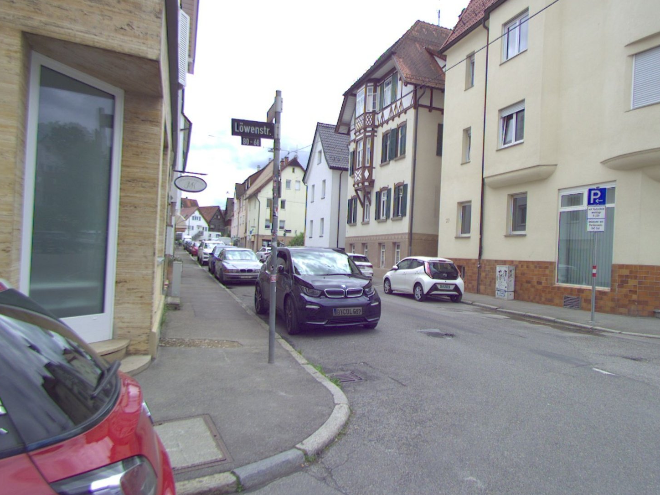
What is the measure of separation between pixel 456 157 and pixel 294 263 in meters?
12.7

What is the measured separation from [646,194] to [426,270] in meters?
6.31

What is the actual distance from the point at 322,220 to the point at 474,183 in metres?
19.9

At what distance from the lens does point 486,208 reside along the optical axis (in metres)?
17.3

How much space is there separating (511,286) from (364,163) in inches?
564

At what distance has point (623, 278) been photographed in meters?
11.7

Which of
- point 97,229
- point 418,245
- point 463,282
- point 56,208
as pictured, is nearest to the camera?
point 56,208

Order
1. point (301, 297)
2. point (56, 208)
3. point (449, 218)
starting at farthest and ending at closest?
point (449, 218)
point (301, 297)
point (56, 208)

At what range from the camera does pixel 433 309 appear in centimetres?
1211

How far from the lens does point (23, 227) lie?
4437 mm

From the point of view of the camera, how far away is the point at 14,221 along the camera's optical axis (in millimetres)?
4110

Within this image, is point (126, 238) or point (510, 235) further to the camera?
point (510, 235)

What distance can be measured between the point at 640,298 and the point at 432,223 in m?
12.8

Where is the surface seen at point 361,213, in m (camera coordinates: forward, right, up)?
(29.25, 2.04, 2.09)

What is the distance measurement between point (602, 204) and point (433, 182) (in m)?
13.0

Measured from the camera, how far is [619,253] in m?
11.9

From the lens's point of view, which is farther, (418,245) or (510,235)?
(418,245)

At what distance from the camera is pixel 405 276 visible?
15708mm

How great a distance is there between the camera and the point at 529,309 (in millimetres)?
12720

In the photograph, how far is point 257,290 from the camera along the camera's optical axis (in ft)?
35.8

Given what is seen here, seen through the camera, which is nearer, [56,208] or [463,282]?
[56,208]

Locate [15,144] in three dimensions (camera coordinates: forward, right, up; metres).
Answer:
(4.11, -2.76, 0.87)

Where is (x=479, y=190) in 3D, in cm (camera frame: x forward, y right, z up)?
(1773, 595, 218)
